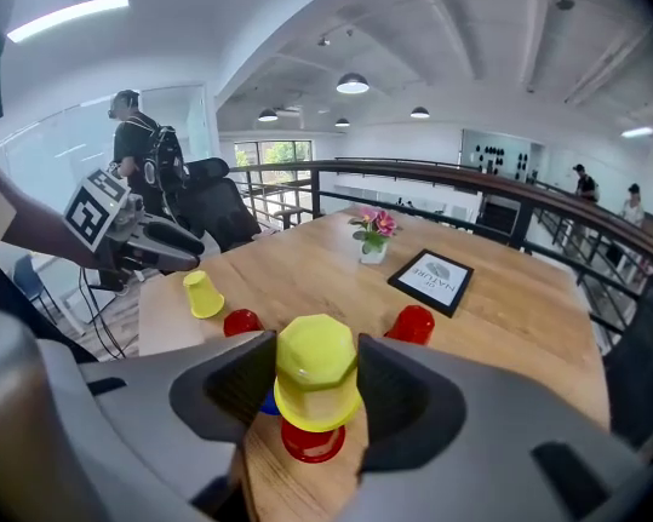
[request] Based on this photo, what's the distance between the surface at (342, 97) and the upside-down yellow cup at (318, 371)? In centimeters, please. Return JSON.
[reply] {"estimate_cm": 657.4}
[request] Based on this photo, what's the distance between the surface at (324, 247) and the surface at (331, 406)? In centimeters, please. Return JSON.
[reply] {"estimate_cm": 47.6}
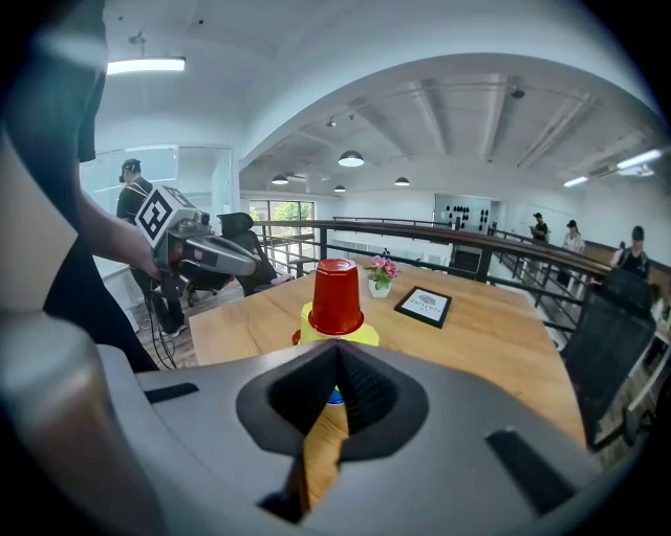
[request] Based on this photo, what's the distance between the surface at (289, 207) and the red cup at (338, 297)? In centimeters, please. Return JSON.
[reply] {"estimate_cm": 669.8}
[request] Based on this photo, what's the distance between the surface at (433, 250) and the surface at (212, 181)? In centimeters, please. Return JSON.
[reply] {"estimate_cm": 629.5}
